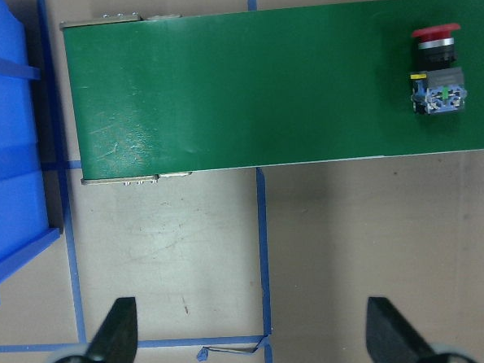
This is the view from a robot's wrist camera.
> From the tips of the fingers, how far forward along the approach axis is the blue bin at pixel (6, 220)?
21.2 cm
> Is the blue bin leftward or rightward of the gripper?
left
